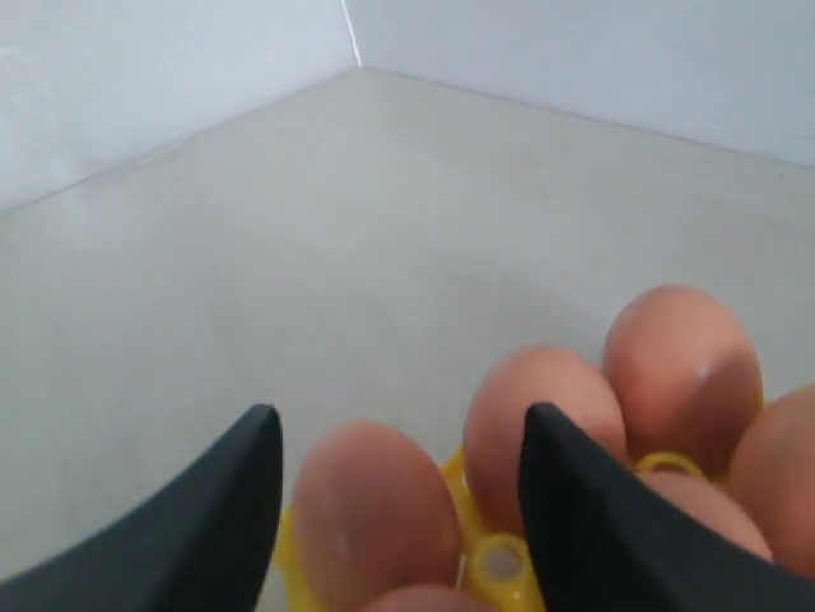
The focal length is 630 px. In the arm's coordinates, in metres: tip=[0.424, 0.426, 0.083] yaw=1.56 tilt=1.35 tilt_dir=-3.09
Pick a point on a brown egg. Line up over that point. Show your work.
Brown egg: pixel (680, 362)
Where the gripper would land: (439, 550)
Error right in the picture ≈ 0.067 m
Error up in the picture ≈ 0.044 m
Picture right, in the arm's axes = (cos(yaw), sin(yaw)) = (cos(1.56), sin(1.56)) = (0.011, 1.000)
Picture up, in the arm's axes = (-sin(yaw), cos(yaw)) = (-1.000, 0.011)
Move = error right × picture right + error up × picture up = 0.067 × (0.011, 1.000) + 0.044 × (-1.000, 0.011) = (-0.043, 0.067) m
Target = tip + move = (0.424, 0.426) + (-0.043, 0.067) = (0.381, 0.493) m
Distance to move = √((-0.043)² + 0.067²) = 0.080 m
Already lined up (within 0.02 m)? 0.080 ≥ 0.02, so no
